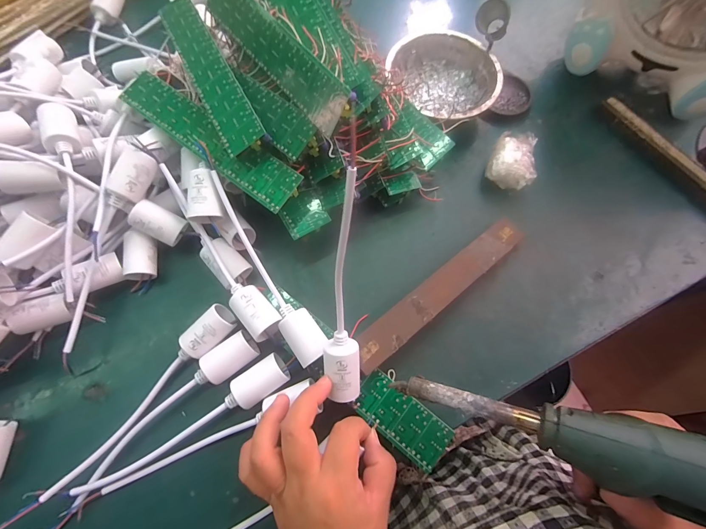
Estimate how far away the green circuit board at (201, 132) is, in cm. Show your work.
Edge pixels: (133, 81), (291, 196)
Real span ≈ 17.4 cm
Span in pixels = √((291 - 133)² + (196 - 81)²) = 195 px
Focal length ≈ 330 px
Distance = focal length × real span / span in pixels = 330 × 17.4 / 195 = 29.4 cm
